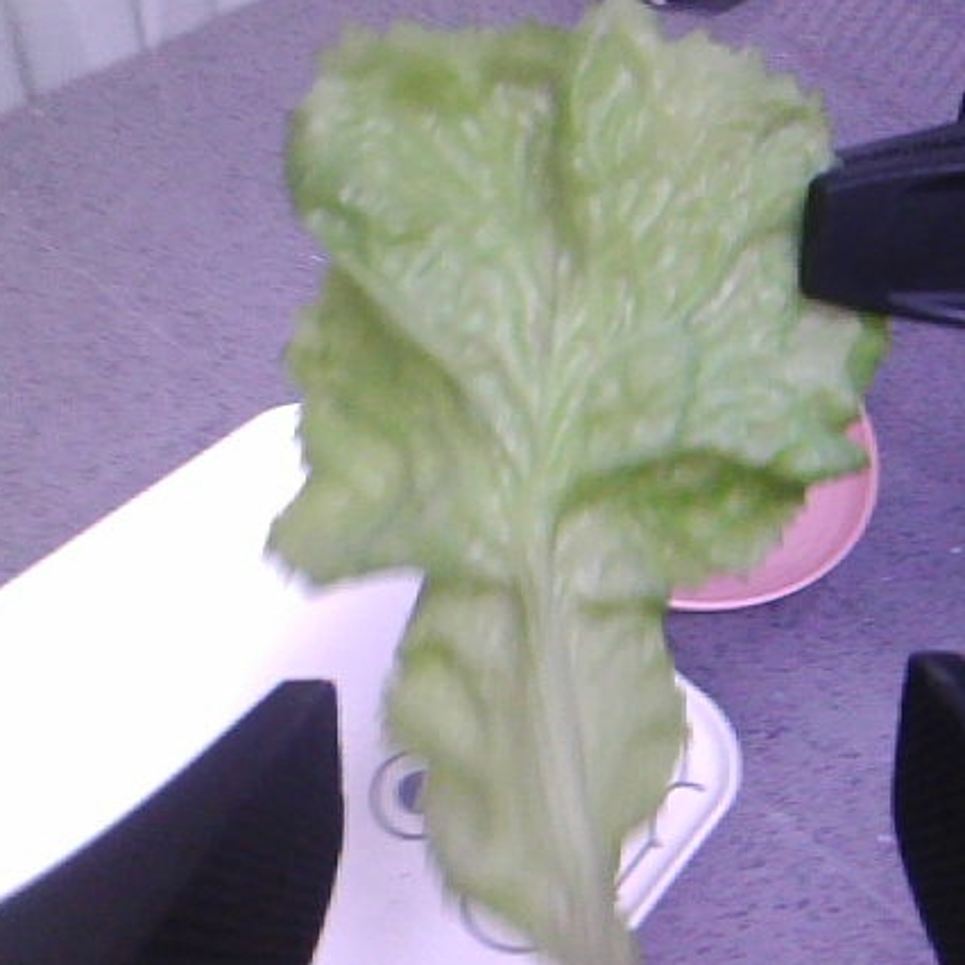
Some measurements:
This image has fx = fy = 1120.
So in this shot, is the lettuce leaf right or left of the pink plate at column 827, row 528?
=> left
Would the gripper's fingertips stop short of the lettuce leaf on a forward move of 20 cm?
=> No
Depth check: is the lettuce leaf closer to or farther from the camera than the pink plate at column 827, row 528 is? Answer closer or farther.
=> closer
